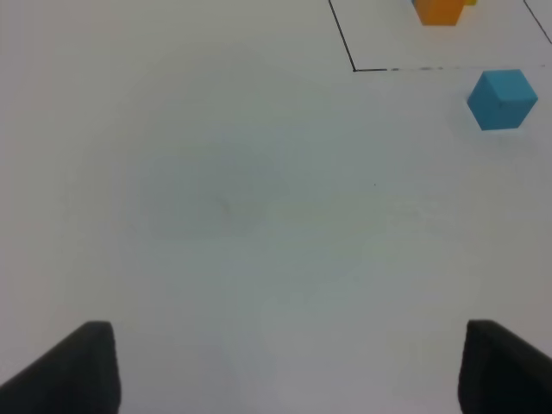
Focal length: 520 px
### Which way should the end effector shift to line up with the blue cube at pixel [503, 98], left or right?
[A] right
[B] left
[A] right

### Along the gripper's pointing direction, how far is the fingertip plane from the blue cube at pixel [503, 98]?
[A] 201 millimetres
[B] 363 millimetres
[B] 363 millimetres

